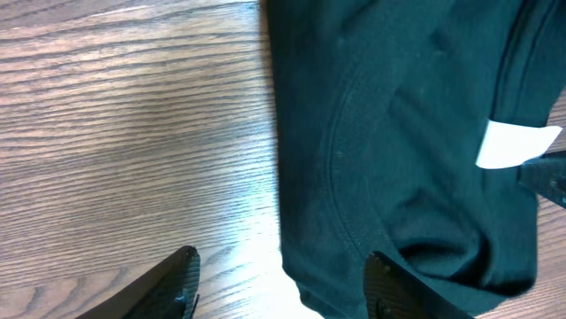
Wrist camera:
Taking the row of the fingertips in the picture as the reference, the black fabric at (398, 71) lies above it.
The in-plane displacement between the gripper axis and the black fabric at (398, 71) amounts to 70 mm to the right and 44 mm up.
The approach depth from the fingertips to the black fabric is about 110 mm.
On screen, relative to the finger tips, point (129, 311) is lower.
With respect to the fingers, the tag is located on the right.
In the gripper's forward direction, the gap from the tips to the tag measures 122 mm.
